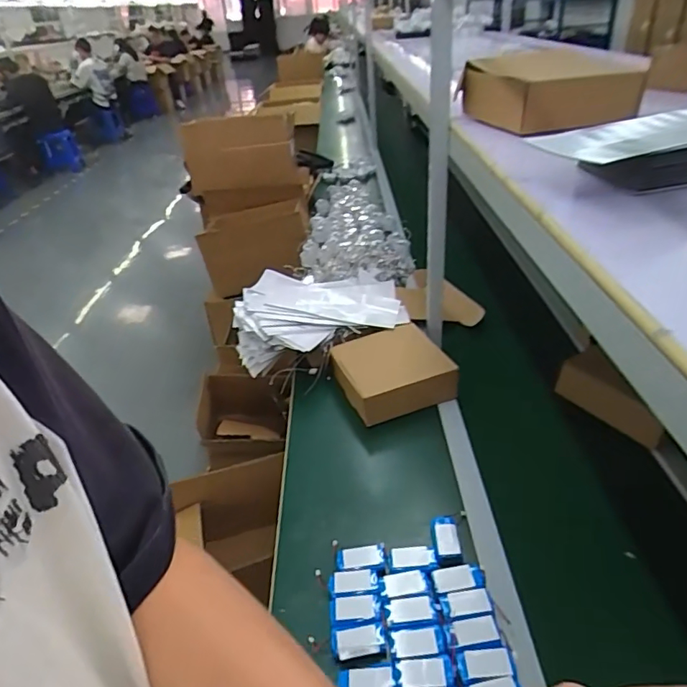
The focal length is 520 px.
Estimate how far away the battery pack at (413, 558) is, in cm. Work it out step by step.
Opposite edges: (388, 559), (436, 557)
Physical size ≈ 6.7 cm
Size in pixels = √((436 − 388)² + (559 − 557)²) = 48 px
Distance from the camera = focal length × physical size ÷ size in pixels = 520 × 6.7 ÷ 48 = 72.6 cm
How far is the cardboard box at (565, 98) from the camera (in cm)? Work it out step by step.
Opposite edges: (456, 90), (649, 73)
Physical size ≈ 29.9 cm
Size in pixels = √((649 − 456)² + (90 − 73)²) = 194 px
Distance from the camera = focal length × physical size ÷ size in pixels = 520 × 29.9 ÷ 194 = 80.1 cm
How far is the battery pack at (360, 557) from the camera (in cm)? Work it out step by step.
Opposite edges: (335, 557), (385, 557)
Physical size ≈ 7.2 cm
Size in pixels = 385 − 335 = 50 px
Distance from the camera = focal length × physical size ÷ size in pixels = 520 × 7.2 ÷ 50 = 74.9 cm
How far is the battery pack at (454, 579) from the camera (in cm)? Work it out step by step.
Opposite edges: (432, 583), (483, 573)
Physical size ≈ 7.1 cm
Size in pixels = √((483 − 432)² + (583 − 573)²) = 52 px
Distance from the camera = focal length × physical size ÷ size in pixels = 520 × 7.1 ÷ 52 = 71.0 cm
